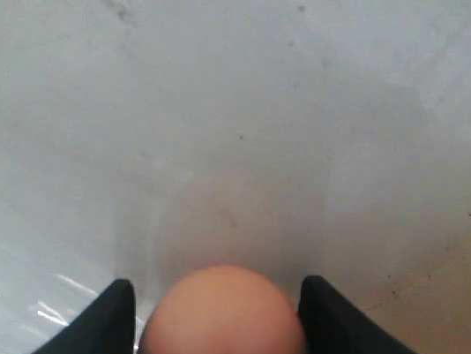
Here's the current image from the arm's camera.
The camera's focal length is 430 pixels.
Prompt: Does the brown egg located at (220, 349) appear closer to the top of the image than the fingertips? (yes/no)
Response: No

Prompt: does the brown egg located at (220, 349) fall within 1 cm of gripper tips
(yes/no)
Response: No

